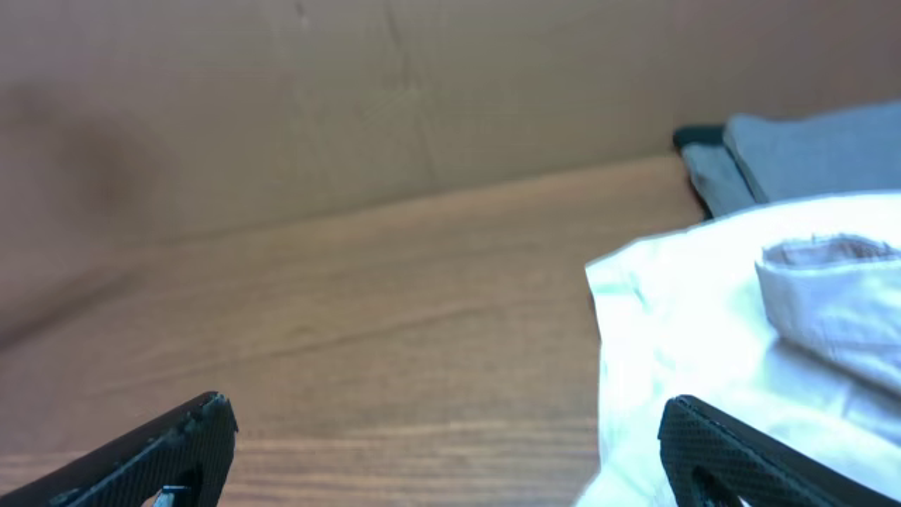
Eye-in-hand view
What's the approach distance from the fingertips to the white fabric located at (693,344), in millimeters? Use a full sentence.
The remaining forward travel before the fingers are even with the white fabric located at (693,344) is 162 mm.

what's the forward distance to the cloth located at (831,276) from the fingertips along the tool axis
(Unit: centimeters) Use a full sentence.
In the pointing direction, the distance still to close between the jaws and the cloth located at (831,276) is 10.1 cm.

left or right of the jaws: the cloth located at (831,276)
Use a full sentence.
The cloth located at (831,276) is positioned to the gripper's right.

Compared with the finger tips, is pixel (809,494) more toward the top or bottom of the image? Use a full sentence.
Pixel (809,494) is nearer the bottom of the image than the finger tips.

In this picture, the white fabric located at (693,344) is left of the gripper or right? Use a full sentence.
With the gripper as reference, the white fabric located at (693,344) sits to the right.

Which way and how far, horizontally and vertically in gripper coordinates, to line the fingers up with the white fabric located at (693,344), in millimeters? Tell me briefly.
Move 152 mm right and 98 mm down.

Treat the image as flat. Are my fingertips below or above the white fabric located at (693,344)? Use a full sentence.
The fingertips appear below the white fabric located at (693,344) in the image.

